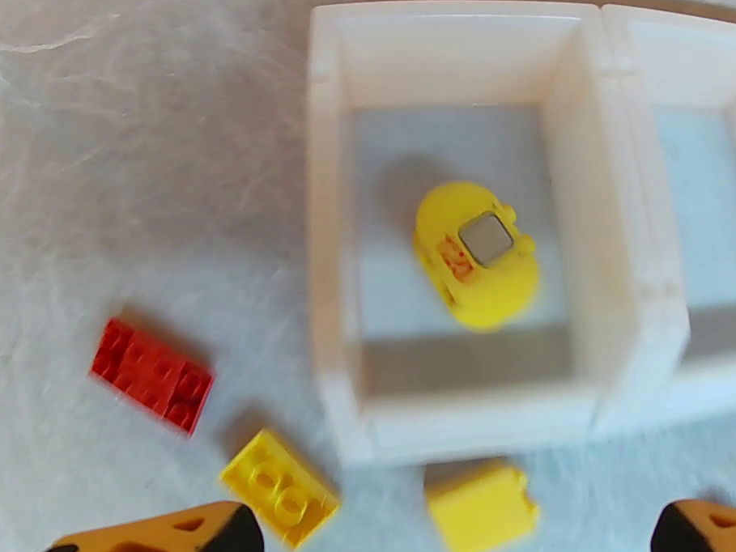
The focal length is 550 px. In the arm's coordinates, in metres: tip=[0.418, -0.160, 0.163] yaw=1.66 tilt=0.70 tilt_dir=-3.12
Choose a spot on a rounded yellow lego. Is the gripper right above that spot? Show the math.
Rounded yellow lego: pixel (469, 248)
Where the gripper would land: (396, 440)
Gap right in the picture ≈ 0.030 m
Gap up in the picture ≈ 0.079 m
Picture right, in the arm's axes = (cos(yaw), sin(yaw)) = (cos(1.66), sin(1.66)) = (-0.089, 0.996)
Picture up, in the arm's axes = (-sin(yaw), cos(yaw)) = (-0.996, -0.089)
Move = gap right × picture right + gap up × picture up = 0.030 × (-0.089, 0.996) + 0.079 × (-0.996, -0.089) = (-0.081, 0.023) m
New position = tip + move = (0.418, -0.160) + (-0.081, 0.023) = (0.337, -0.137) m
Length of the move = √((-0.081)² + 0.023²) = 0.084 m
Lined up (within 0.02 m)? 0.084 ≥ 0.02, so no
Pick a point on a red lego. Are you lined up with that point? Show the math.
Red lego: pixel (152, 374)
Where the gripper would land: (396, 440)
Gap right in the picture ≈ -0.113 m
Gap up in the picture ≈ 0.022 m
Picture right, in the arm's axes = (cos(yaw), sin(yaw)) = (cos(1.66), sin(1.66)) = (-0.089, 0.996)
Picture up, in the arm's axes = (-sin(yaw), cos(yaw)) = (-0.996, -0.089)
Move = gap right × picture right + gap up × picture up = -0.113 × (-0.089, 0.996) + 0.022 × (-0.996, -0.089) = (-0.012, -0.115) m
New position = tip + move = (0.418, -0.160) + (-0.012, -0.115) = (0.406, -0.275) m
Length of the move = √((-0.012)² + (-0.115)²) = 0.116 m
Lined up (within 0.02 m)? 0.116 ≥ 0.02, so no
